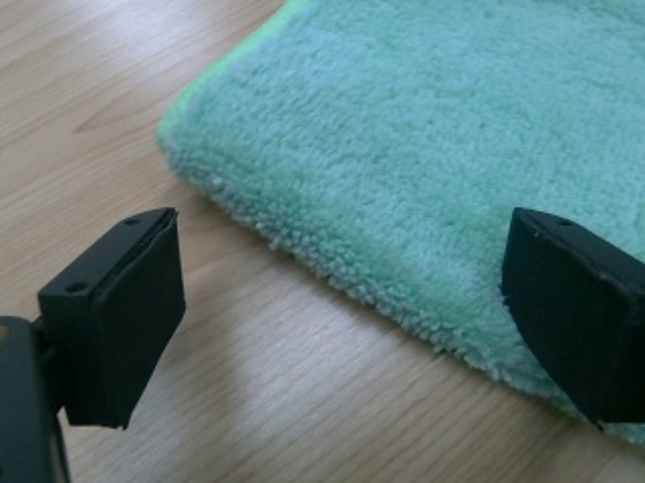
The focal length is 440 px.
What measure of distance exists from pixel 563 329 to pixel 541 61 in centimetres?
8.9

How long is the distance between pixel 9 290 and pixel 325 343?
8.5 cm

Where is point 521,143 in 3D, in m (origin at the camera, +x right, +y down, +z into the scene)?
(0.051, -0.025, 0.113)

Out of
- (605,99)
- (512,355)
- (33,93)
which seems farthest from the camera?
(33,93)

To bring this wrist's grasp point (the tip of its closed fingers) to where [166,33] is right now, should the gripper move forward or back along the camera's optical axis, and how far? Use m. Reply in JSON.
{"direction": "forward", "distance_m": 0.043}

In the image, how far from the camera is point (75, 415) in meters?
0.069

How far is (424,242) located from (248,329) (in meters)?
0.046

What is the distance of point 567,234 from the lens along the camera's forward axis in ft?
0.269

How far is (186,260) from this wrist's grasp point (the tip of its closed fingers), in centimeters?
4.4

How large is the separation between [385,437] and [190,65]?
0.427ft

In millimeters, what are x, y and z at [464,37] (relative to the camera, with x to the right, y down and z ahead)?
(43, -63, 134)

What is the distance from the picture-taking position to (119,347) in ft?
0.229

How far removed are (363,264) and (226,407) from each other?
1.76 inches

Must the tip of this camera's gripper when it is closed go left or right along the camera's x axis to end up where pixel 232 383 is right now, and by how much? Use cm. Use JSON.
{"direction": "left", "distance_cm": 2.9}

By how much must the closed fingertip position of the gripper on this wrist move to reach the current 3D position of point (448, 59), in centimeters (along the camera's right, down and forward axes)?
(2.9, -6.0, 1.5)

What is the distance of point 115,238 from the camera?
0.263 feet

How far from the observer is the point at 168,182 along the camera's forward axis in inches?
4.98

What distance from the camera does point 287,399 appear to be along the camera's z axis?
0.098 meters

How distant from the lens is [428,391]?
9.8cm

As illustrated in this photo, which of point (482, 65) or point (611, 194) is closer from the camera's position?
point (611, 194)

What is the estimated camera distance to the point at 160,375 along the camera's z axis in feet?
0.334

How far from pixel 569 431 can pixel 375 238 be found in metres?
0.058

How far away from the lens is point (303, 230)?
99 mm

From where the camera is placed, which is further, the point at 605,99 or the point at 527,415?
the point at 605,99

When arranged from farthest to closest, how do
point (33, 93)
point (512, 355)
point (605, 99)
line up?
1. point (33, 93)
2. point (605, 99)
3. point (512, 355)

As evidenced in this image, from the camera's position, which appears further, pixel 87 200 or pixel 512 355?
pixel 87 200

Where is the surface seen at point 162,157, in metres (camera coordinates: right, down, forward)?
(-0.048, -0.025, 0.130)
